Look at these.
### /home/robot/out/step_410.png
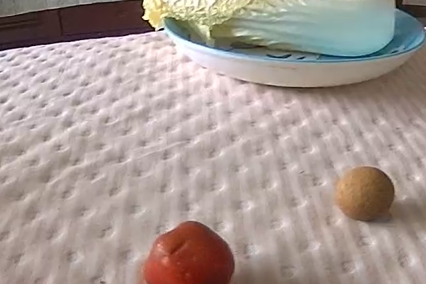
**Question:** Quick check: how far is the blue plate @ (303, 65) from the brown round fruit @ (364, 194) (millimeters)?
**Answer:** around 112 millimeters

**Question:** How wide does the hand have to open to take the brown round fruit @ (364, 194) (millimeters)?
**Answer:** around 27 millimeters

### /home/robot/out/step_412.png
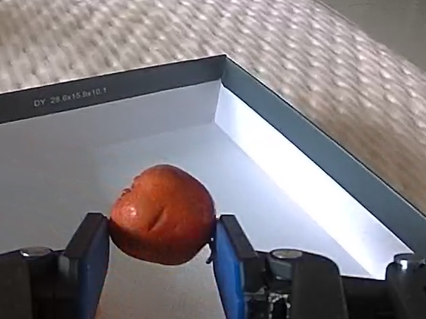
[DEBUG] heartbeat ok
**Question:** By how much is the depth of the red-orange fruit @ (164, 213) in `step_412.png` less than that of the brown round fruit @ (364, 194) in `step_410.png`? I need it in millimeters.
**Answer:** 65 millimeters

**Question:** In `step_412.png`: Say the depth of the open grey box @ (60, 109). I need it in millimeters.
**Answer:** around 262 millimeters

